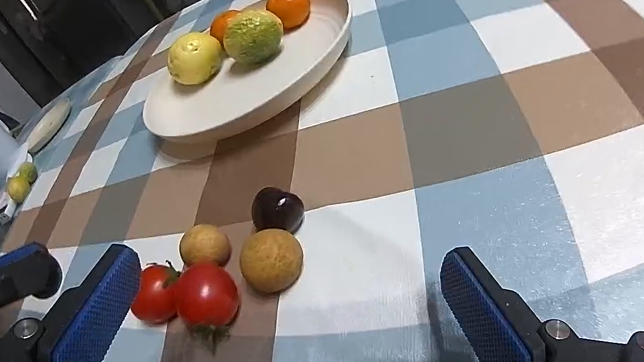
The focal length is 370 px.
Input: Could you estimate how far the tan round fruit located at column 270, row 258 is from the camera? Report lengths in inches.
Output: Close to 5.8 inches.
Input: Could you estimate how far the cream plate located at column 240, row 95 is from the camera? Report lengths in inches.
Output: Close to 11.5 inches.
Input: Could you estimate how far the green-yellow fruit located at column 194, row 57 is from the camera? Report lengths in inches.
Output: Close to 12.2 inches.
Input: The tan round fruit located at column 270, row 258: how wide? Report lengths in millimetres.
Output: Best guess: 27 millimetres.
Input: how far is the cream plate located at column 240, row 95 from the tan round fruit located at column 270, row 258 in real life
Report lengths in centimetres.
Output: roughly 17.1 centimetres
